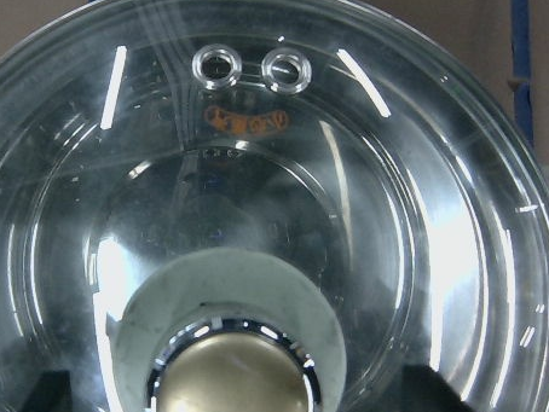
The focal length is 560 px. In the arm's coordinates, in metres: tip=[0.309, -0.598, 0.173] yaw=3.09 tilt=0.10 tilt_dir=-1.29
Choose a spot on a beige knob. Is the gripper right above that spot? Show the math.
Beige knob: pixel (232, 402)
Where the gripper would land: (233, 384)
Error right in the picture ≈ -0.001 m
Error up in the picture ≈ 0.004 m
Picture right, in the arm's axes = (cos(yaw), sin(yaw)) = (cos(3.09), sin(3.09)) = (-0.999, 0.052)
Picture up, in the arm's axes = (-sin(yaw), cos(yaw)) = (-0.052, -0.999)
Move = error right * picture right + error up * picture up = -0.001 * (-0.999, 0.052) + 0.004 * (-0.052, -0.999) = (0.001, -0.004) m
New position = tip + move = (0.309, -0.598) + (0.001, -0.004) = (0.310, -0.602) m
Distance to move = sqrt(0.001^2 + (-0.004)^2) = 0.004 m
Lined up (within 0.02 m)? 0.004 < 0.02, so yes
